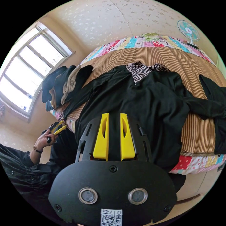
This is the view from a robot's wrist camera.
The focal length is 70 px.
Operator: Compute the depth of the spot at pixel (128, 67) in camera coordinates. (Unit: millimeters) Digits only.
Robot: 337
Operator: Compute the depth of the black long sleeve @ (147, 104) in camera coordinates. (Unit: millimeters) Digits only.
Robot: 207
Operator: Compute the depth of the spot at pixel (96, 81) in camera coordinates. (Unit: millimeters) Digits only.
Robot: 388
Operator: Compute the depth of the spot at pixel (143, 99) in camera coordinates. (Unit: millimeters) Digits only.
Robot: 222
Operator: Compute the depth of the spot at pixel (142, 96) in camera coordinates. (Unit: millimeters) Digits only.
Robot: 229
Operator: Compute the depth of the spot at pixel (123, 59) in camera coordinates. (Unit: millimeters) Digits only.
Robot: 419
